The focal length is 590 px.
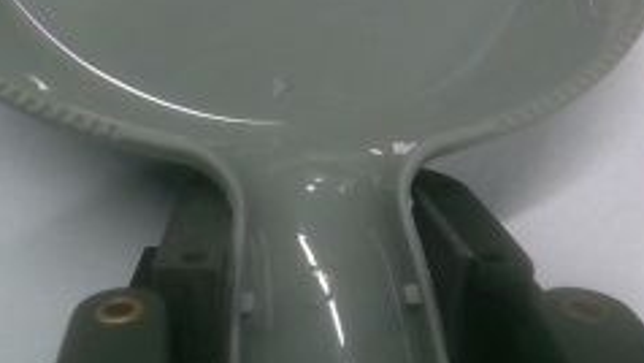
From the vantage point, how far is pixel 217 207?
90 millimetres

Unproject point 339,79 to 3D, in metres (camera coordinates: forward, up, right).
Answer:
(0.129, 0.022, 0.003)

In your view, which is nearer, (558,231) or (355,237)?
(355,237)

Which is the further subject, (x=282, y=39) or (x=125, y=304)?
(x=282, y=39)

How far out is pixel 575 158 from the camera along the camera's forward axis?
13.9 cm

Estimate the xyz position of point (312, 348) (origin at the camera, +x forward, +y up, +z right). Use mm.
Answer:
(81, -23, -2)

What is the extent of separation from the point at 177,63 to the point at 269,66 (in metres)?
0.020

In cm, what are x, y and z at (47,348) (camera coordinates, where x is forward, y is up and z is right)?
(10.6, -3.2, -5.2)

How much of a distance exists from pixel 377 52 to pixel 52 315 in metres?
0.089

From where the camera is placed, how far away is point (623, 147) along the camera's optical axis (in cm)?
14.2

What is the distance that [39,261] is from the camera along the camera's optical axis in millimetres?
113

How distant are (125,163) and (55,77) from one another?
0.076 ft

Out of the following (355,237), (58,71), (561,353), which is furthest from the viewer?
(58,71)

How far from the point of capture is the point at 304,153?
103 millimetres

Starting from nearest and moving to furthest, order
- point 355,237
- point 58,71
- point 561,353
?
1. point 561,353
2. point 355,237
3. point 58,71

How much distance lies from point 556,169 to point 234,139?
74 millimetres

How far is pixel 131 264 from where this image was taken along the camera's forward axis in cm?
11.5

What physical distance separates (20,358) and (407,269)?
0.074m

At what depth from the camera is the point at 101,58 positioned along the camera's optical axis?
0.121m

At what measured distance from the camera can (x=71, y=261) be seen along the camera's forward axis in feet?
0.373

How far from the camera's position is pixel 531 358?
0.069m

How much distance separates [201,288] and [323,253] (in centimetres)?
2.1

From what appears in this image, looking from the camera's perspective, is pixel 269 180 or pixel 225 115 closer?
pixel 269 180
